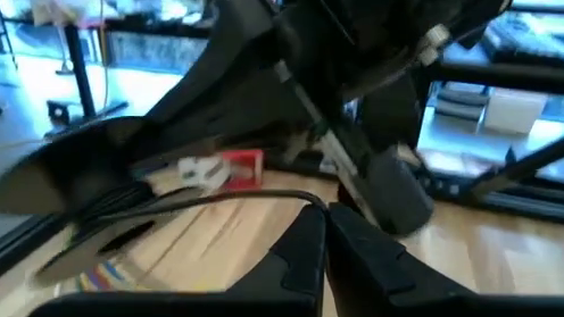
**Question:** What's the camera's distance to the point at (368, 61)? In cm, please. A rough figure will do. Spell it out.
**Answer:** Fifteen centimetres

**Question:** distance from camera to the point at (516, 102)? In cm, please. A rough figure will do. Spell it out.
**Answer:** Two hundred seventy-three centimetres

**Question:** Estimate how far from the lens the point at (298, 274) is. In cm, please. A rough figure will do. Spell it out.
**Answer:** Six centimetres

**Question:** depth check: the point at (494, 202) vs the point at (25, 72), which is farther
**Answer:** The point at (25, 72)

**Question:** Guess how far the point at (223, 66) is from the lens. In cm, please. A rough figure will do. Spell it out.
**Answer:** Sixteen centimetres

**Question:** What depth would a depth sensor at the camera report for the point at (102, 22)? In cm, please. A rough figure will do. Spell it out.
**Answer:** Two hundred four centimetres

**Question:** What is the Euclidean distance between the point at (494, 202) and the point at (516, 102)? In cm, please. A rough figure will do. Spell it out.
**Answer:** Two hundred sixty-seven centimetres

